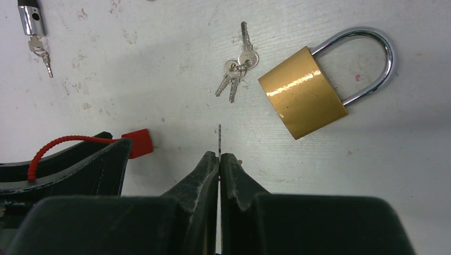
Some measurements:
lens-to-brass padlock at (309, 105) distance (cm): 19.6
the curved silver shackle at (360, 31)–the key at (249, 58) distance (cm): 9.4
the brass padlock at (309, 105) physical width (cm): 5.5
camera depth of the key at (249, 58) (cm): 22.4
